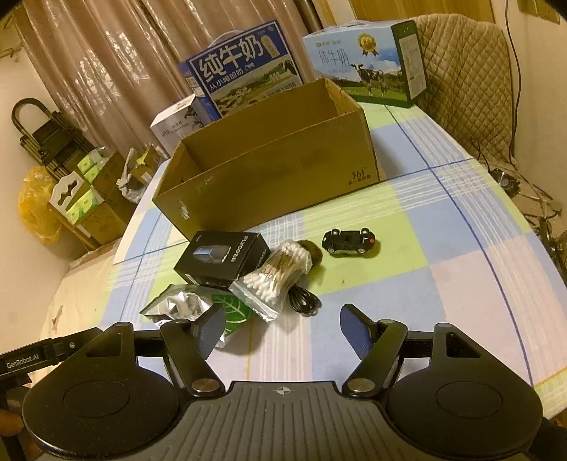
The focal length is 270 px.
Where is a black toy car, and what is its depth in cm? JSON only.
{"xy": [347, 242], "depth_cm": 31.9}
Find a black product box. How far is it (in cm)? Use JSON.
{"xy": [215, 258], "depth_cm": 35.5}
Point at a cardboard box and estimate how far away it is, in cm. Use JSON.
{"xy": [298, 149], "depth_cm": 33.7}
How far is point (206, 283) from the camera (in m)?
0.361
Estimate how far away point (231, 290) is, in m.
0.311
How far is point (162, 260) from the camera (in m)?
0.488
